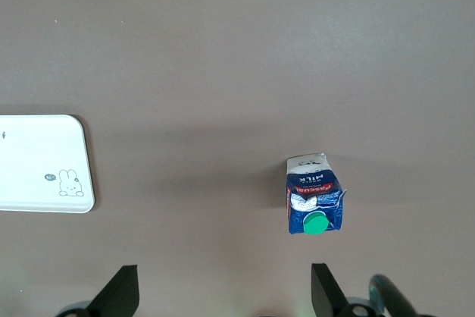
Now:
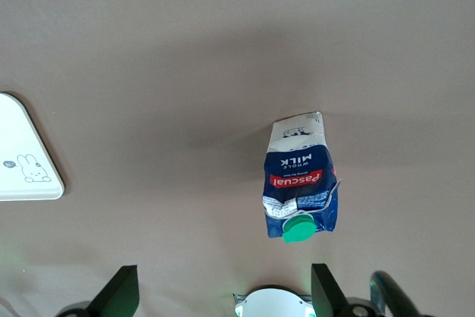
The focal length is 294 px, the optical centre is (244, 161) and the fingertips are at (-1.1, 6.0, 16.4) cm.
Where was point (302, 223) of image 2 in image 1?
[319, 217]
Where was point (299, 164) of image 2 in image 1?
[314, 181]
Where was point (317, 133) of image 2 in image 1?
[324, 164]
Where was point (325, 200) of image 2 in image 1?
[337, 198]
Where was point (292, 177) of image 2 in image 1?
[310, 188]
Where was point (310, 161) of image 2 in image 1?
[322, 179]
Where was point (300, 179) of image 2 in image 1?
[316, 188]
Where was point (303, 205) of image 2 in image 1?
[321, 202]
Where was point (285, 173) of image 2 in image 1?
[304, 185]
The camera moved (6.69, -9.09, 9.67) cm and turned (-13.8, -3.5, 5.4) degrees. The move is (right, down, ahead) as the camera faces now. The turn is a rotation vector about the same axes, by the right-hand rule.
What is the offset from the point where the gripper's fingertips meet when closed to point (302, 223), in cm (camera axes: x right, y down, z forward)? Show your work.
In image 1: (319, 217)
Lens distortion: small
Corrected for the turn = (319, 217) rotated by (13.8, 3.5, -5.4) degrees = (339, 138)
Parallax in y = 138 - 223 = -85 px
Pixels from centre = 138 - 161 = -23 px
Depth = (focal length × move down - pixels from centre × move ahead) / parallax = (294 × (-9.09) - (-23) × 9.67) / (-85) = (-2672.46 - (-222.41)) / (-85) = -2450.05 / (-85) = 28.8 cm
Right of the camera = (x - centre x) × depth / focal length = (302 - 244) × 28.8 / 294 = 5.7 cm
Down from the camera = (y - centre y) × depth / focal length = (223 - 161) × 28.8 / 294 = 6.1 cm
Offset = (right, down, depth) - fingertips = (5.7, 6.1, 28.8) - (-1.1, 6.0, 16.4) = (6.8, 0.1, 12.4) cm
Would the fingertips close on that exact spot? no
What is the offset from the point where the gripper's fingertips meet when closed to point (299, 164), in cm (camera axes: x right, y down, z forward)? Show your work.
In image 1: (314, 181)
Lens distortion: small
Corrected for the turn = (314, 181) rotated by (13.8, 3.5, -5.4) degrees = (333, 102)
Parallax in y = 102 - 164 = -62 px
Pixels from centre = 102 - 161 = -59 px
Depth = (focal length × move down - pixels from centre × move ahead) / parallax = (294 × (-9.09) - (-59) × 9.67) / (-62) = (-2672.46 - (-570.53)) / (-62) = -2101.93 / (-62) = 33.9 cm
Right of the camera = (x - centre x) × depth / focal length = (299 - 244) × 33.9 / 294 = 6.3 cm
Down from the camera = (y - centre y) × depth / focal length = (164 - 161) × 33.9 / 294 = 0.3 cm
Offset = (right, down, depth) - fingertips = (6.3, 0.3, 33.9) - (-1.1, 6.0, 16.4) = (7.4, -5.7, 17.5) cm
Would the fingertips close on that exact spot? no
